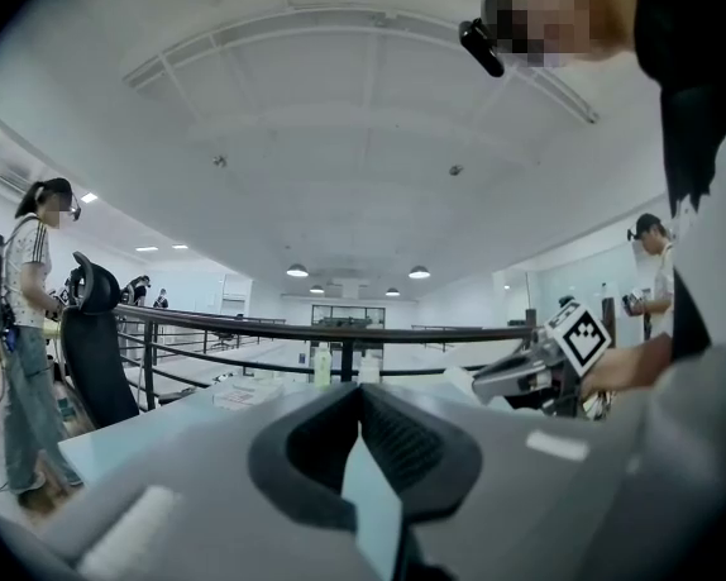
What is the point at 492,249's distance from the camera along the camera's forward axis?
12.221ft

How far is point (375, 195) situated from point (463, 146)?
5.931 feet

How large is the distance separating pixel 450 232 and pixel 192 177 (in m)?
5.566

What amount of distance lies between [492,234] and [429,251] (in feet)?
6.784

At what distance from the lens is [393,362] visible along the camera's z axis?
799.4cm

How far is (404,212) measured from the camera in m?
3.978

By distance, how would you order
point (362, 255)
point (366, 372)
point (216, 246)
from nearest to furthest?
point (366, 372) → point (216, 246) → point (362, 255)

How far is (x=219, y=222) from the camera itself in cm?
306.8

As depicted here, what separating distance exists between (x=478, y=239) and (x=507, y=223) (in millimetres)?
946

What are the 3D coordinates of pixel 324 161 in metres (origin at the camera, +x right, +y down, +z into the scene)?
(-0.611, -2.109, 2.717)

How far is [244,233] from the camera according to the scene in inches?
156.29

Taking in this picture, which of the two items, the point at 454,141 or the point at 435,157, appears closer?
the point at 454,141

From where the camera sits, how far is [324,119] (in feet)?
6.489

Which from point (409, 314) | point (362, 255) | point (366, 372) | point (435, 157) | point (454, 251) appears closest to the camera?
point (366, 372)

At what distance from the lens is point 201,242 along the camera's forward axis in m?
2.838

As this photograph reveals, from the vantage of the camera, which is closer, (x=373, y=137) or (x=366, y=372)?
(x=366, y=372)

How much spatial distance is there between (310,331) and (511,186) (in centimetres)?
416.3

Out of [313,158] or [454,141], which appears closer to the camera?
[454,141]

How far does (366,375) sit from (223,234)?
13.745 feet

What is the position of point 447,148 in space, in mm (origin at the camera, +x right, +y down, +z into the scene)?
(1272, -2103, 2339)

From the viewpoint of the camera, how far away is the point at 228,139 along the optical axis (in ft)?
6.629

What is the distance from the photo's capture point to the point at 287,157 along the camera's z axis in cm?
256.8

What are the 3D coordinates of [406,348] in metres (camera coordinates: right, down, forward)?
(1.862, 2.472, 7.846)
